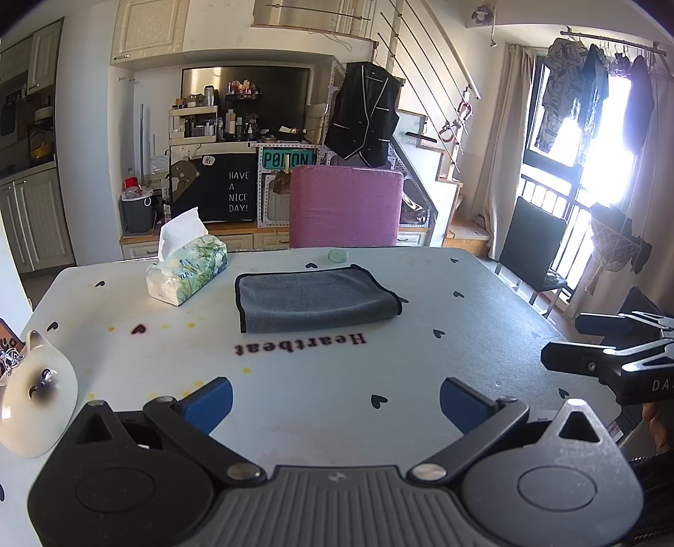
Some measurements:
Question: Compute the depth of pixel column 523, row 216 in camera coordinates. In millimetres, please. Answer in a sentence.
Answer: Along the camera's viewing axis, pixel column 523, row 216 is 1581 millimetres out.

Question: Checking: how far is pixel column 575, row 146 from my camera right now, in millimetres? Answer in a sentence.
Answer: In this image, the depth of pixel column 575, row 146 is roughly 1823 millimetres.

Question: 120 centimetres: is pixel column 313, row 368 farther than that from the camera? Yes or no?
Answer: no

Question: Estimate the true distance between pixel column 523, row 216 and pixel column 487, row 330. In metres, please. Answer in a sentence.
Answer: A straight line from pixel column 523, row 216 to pixel column 487, row 330 would be 1.395 metres long.

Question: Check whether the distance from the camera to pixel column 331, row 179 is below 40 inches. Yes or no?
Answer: no

